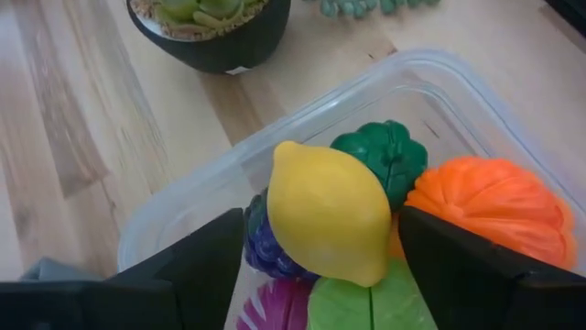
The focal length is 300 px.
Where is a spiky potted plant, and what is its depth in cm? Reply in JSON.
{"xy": [221, 35], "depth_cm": 15.9}
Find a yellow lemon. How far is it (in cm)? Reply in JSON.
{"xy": [328, 207], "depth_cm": 9.7}
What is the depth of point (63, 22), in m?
0.266
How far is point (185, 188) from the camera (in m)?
0.130
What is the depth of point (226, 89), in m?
0.218
